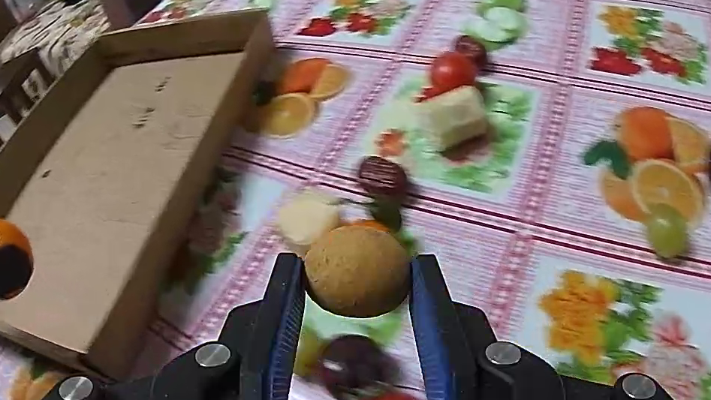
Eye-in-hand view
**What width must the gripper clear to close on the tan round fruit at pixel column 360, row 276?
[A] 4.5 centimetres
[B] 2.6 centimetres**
B

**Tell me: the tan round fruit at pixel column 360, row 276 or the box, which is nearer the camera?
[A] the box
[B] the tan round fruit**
B

